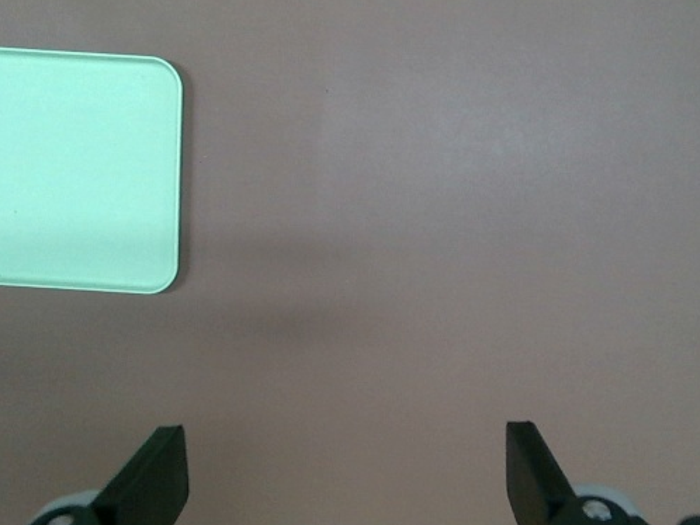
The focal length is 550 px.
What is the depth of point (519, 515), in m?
0.133
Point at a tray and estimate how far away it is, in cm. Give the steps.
Position in the image: (56, 143)
Edges: (46, 287), (60, 52)
Span in the image = sqrt((60 - 46)^2 + (287 - 52)^2) = 235 px
Actual span: about 26.8 cm
Depth = focal length * actual span / span in the image = 550 * 26.8 / 235 = 62.7 cm
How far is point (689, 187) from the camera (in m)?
0.614
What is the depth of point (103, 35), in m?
0.599
